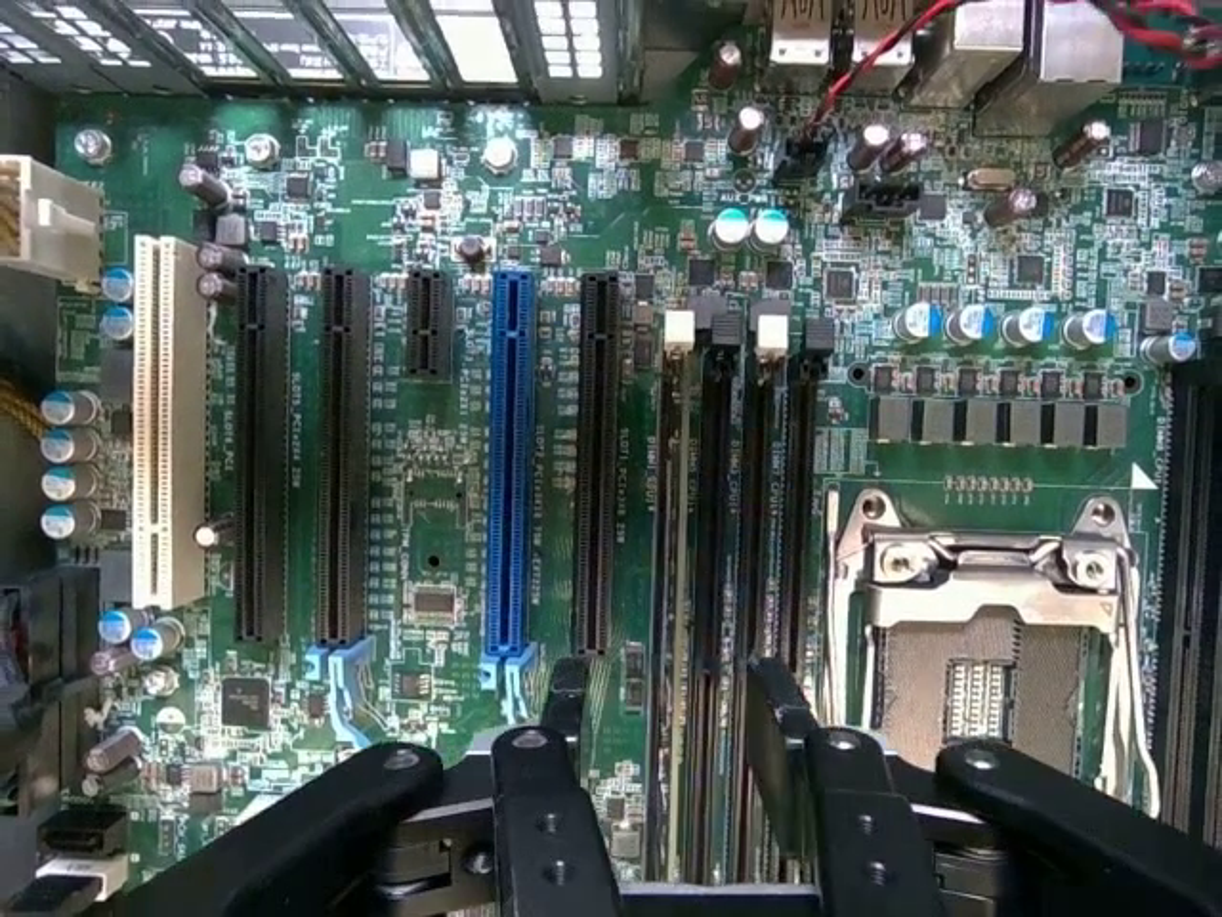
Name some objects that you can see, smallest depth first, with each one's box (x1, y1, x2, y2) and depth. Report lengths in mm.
white plastic connector: [0, 155, 103, 292]; 164 mm
cylindrical capacitor: [1052, 120, 1111, 170]; 167 mm
cylindrical capacitor: [727, 105, 766, 157]; 168 mm
white plastic connector: [132, 235, 208, 609]; 169 mm
cylindrical capacitor: [878, 132, 930, 174]; 170 mm
cylindrical capacitor: [983, 187, 1039, 227]; 170 mm
cylindrical capacitor: [178, 162, 231, 208]; 171 mm
cylindrical capacitor: [1062, 309, 1109, 350]; 173 mm
cylindrical capacitor: [708, 208, 750, 252]; 173 mm
cylindrical capacitor: [1001, 306, 1048, 348]; 173 mm
black expansion slot: [233, 266, 288, 642]; 174 mm
cylindrical capacitor: [1140, 332, 1197, 365]; 174 mm
black expansion slot: [315, 267, 370, 646]; 176 mm
black expansion slot: [573, 273, 621, 653]; 176 mm
cylindrical capacitor: [40, 390, 101, 426]; 176 mm
cylindrical capacitor: [40, 428, 101, 464]; 177 mm
cylindrical capacitor: [40, 501, 101, 541]; 178 mm
cylindrical capacitor: [130, 617, 183, 661]; 179 mm
cylindrical capacitor: [40, 464, 101, 502]; 179 mm
cylindrical capacitor: [84, 726, 143, 774]; 185 mm

